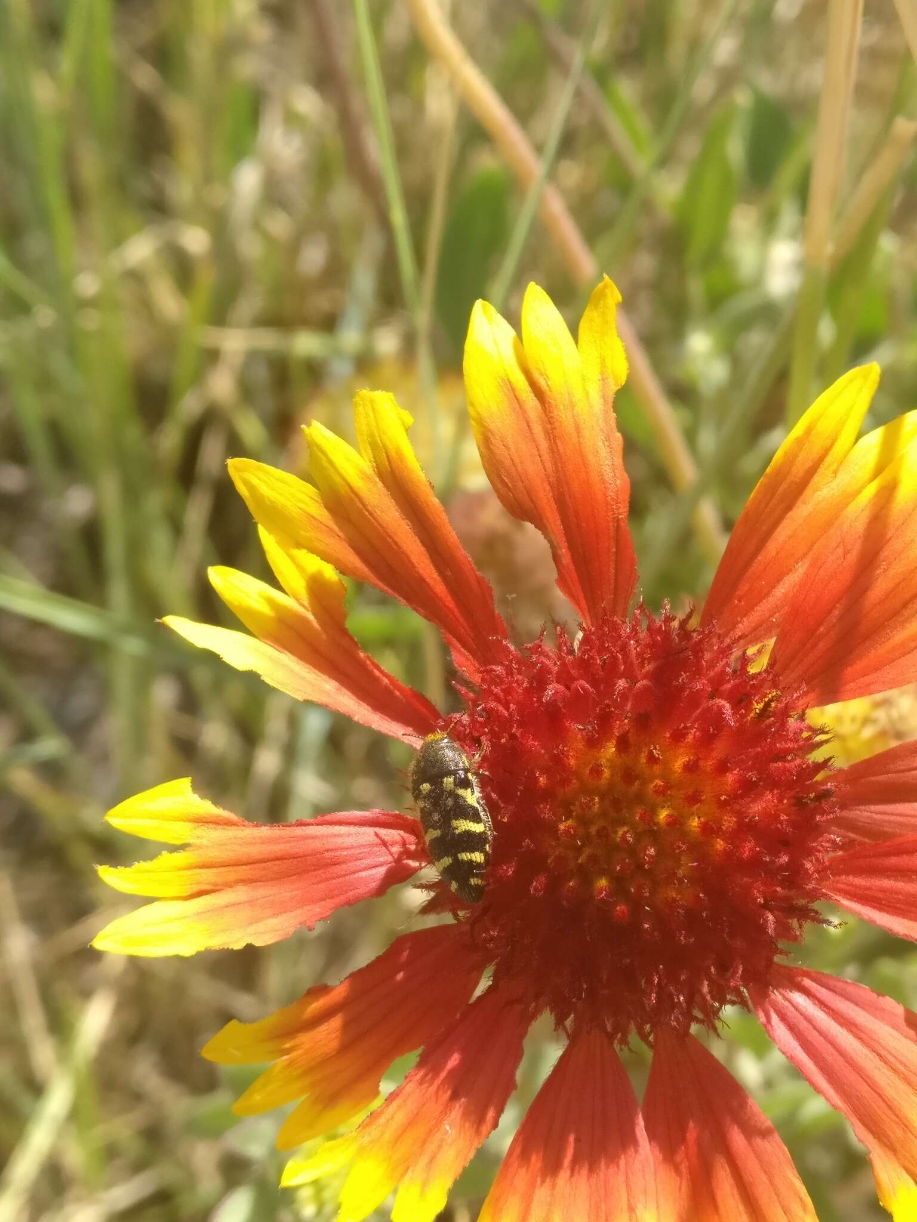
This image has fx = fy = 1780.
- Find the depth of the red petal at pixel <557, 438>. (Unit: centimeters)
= 10.6
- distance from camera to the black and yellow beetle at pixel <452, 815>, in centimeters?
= 9.6
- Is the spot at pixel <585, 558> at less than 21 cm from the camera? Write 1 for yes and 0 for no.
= 1
